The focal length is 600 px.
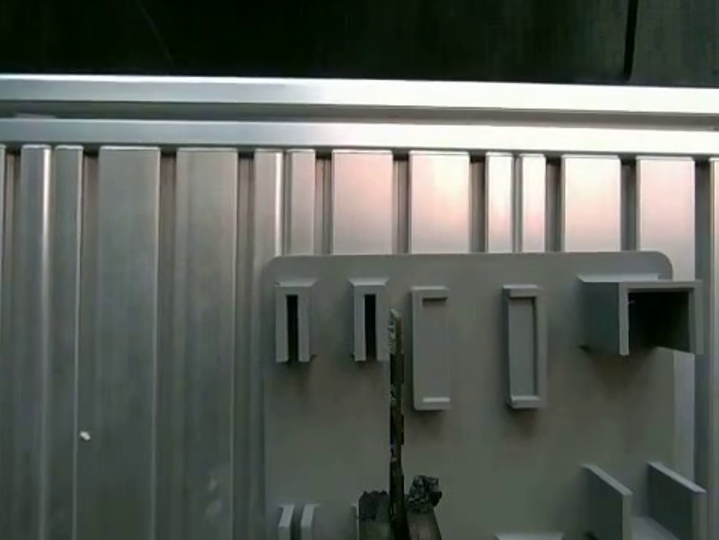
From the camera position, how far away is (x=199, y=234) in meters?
0.301

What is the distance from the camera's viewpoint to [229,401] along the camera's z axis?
0.300m

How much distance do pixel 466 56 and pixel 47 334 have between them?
997 mm

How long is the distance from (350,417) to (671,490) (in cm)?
15.5

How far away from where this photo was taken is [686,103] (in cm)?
30.8

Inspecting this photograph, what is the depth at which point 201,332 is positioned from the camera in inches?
11.81

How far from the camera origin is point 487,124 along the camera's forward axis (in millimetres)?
310

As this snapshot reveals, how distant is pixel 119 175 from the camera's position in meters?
0.300

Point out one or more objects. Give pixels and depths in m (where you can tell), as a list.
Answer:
- grey fixture plate (478, 469): 0.298 m
- ram (398, 401)

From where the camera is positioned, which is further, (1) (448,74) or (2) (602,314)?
(1) (448,74)

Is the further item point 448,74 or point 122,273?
point 448,74

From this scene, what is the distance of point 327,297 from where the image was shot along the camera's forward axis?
11.63 inches

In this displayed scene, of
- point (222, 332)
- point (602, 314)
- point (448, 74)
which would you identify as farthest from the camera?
point (448, 74)

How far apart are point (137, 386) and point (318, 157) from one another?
148mm

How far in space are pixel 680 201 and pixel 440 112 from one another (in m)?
0.133

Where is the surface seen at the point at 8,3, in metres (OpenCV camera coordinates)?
(-0.654, -0.496, 1.093)

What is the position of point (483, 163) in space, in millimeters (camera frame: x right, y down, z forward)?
(64, -55, 310)

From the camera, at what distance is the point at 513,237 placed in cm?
30.6
